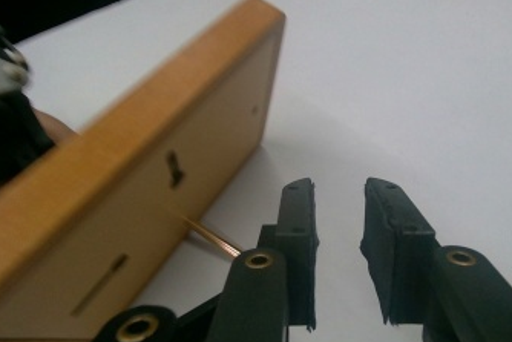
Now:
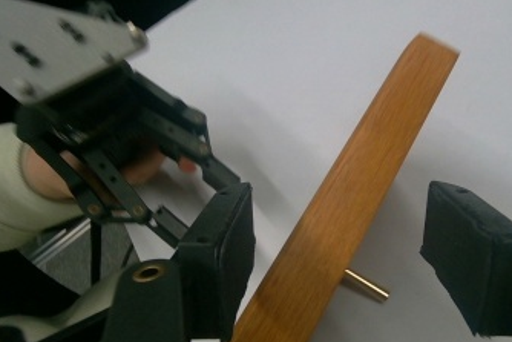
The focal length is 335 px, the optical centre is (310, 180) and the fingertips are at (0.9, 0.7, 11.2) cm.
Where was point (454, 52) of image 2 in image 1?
[279, 11]
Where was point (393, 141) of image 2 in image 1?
[214, 55]
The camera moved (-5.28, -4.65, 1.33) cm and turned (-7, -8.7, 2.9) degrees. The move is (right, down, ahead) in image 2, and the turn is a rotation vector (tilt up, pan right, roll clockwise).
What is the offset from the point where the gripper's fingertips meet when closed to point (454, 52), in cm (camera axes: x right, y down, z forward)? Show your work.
Match in image 1: (279, 11)
Lens distortion: small
Without the rotation = (279, 11) rotated by (7, 8.7, -2.9) degrees = (319, -42)
Shift in x = 319 - 454 = -135 px
Pixels from centre = 319 - 310 = 9 px
Depth = (focal length * move right - pixels from centre * move ahead) / shift = (335 * (-5.28) - 9 * 1.33) / (-135) = (-1768.8 - 11.97) / (-135) = -1780.77 / (-135) = 13.2 cm
Right of the camera = (x - centre x) * depth / focal length = (454 - 310) * 13.2 / 335 = 5.7 cm
Down from the camera = (y - centre y) * depth / focal length = (52 - 180) * 13.2 / 335 = -5.0 cm
Offset = (right, down, depth) - fingertips = (5.7, -5.0, 13.2) - (0.9, 0.7, 11.2) = (4.8, -5.7, 2.0) cm
Between the fingers? no
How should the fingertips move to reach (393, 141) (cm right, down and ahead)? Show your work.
Match in image 1: (214, 55)
Lens distortion: small
Without the rotation = (214, 55) rotated by (7, 8.7, -2.9) degrees = (256, 15)
Shift in x = 256 - 393 = -137 px
Pixels from centre = 256 - 310 = -54 px
Depth = (focal length * move right - pixels from centre * move ahead) / shift = (335 * (-5.28) - (-54) * 1.33) / (-137) = (-1768.8 - (-71.82)) / (-137) = -1696.98 / (-137) = 12.4 cm
Right of the camera = (x - centre x) * depth / focal length = (393 - 310) * 12.4 / 335 = 3.1 cm
Down from the camera = (y - centre y) * depth / focal length = (141 - 180) * 12.4 / 335 = -1.4 cm
Offset = (right, down, depth) - fingertips = (3.1, -1.4, 12.4) - (0.9, 0.7, 11.2) = (2.2, -2.1, 1.2) cm
Between the fingers? no
